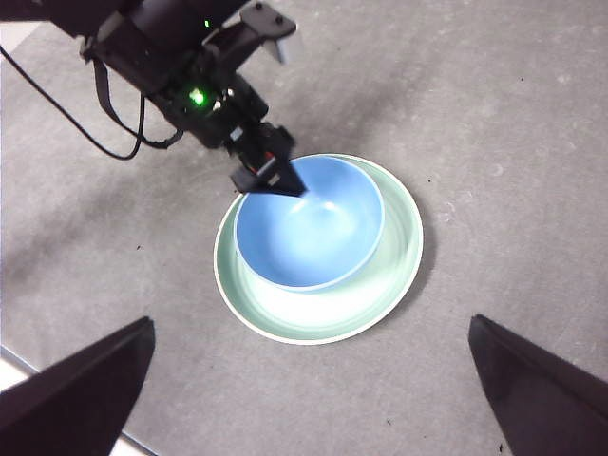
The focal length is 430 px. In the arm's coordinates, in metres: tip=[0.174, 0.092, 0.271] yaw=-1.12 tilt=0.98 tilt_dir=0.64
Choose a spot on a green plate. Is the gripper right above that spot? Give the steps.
Green plate: pixel (326, 315)
Spot straight below the gripper: (396, 444)
Gap right in the picture ~ -0.051 m
Gap up in the picture ~ 0.104 m
Picture right, in the arm's axes = (cos(yaw), sin(yaw)) = (cos(-1.12), sin(-1.12)) = (0.436, -0.900)
Picture up, in the arm's axes = (-sin(yaw), cos(yaw)) = (0.900, 0.436)
Move = gap right * picture right + gap up * picture up = -0.051 * (0.436, -0.900) + 0.104 * (0.900, 0.436) = (0.071, 0.091) m
Goal = tip + move = (0.174, 0.092) + (0.071, 0.091) = (0.245, 0.183) m
Distance to move = sqrt(0.071**2 + 0.091**2) = 0.115 m
Lined up (within 0.02 m)? 0.115 >= 0.02, so no
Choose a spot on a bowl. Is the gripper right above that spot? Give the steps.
Bowl: pixel (309, 241)
Spot straight below the gripper: (396, 444)
Gap right in the picture ~ -0.066 m
Gap up in the picture ~ 0.181 m
Picture right, in the arm's axes = (cos(yaw), sin(yaw)) = (cos(-1.12), sin(-1.12)) = (0.436, -0.900)
Picture up, in the arm's axes = (-sin(yaw), cos(yaw)) = (0.900, 0.436)
Move = gap right * picture right + gap up * picture up = -0.066 * (0.436, -0.900) + 0.181 * (0.900, 0.436) = (0.134, 0.138) m
Goal = tip + move = (0.174, 0.092) + (0.134, 0.138) = (0.308, 0.230) m
Distance to move = sqrt(0.134**2 + 0.138**2) = 0.192 m
Lined up (within 0.02 m)? 0.192 >= 0.02, so no
